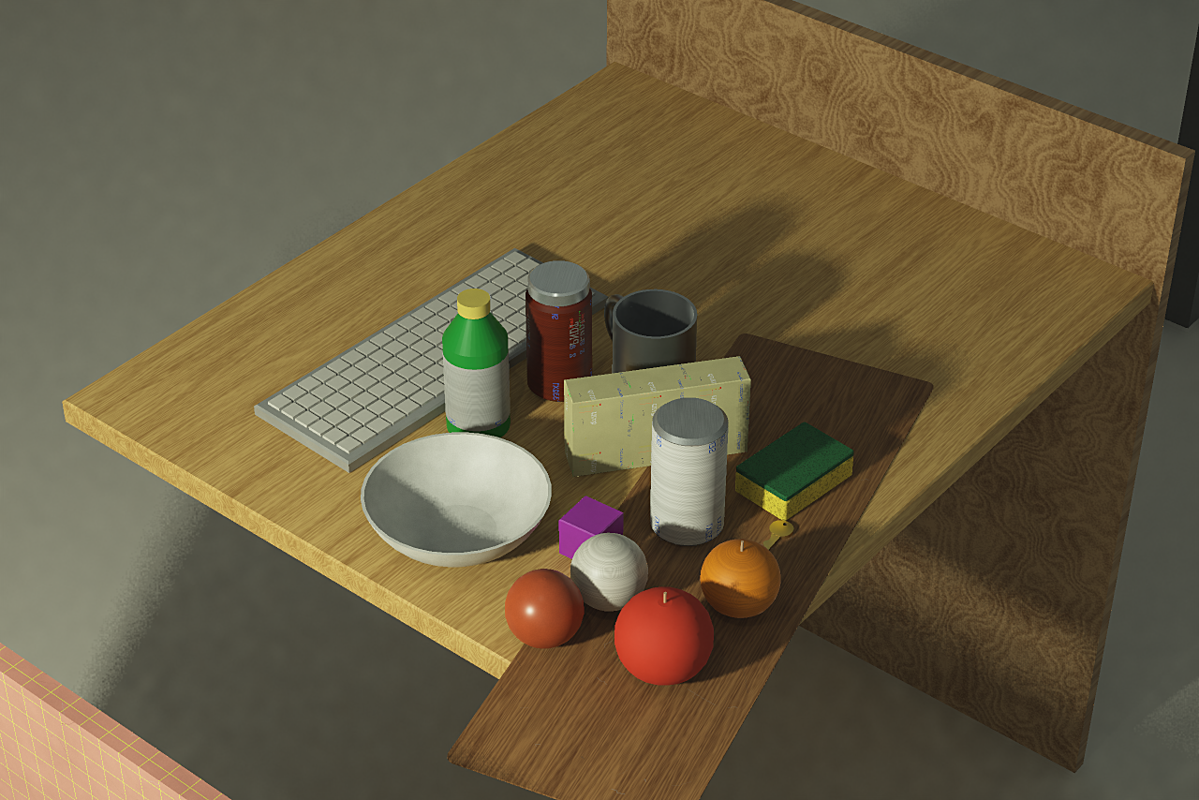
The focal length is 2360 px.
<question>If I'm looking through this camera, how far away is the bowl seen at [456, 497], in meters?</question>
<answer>about 2.14 meters</answer>
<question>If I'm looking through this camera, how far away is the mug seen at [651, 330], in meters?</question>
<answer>about 2.27 meters</answer>
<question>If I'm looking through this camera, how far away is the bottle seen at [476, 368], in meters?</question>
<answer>about 2.15 meters</answer>
